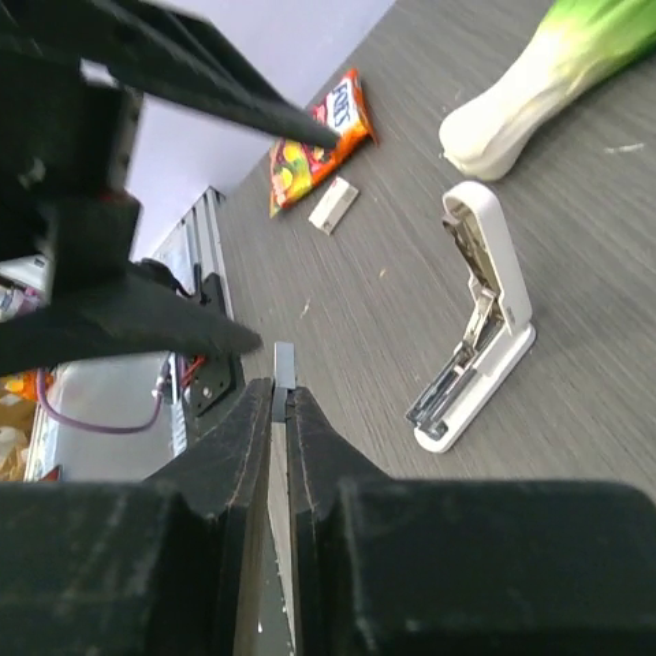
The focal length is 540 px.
1. The gripper must shift which way to line up with the bok choy at (584, 40), left or right?
right
2. Still short of the bok choy at (584, 40) after the jaws advance 53 cm straight ahead? Answer yes or no.
no
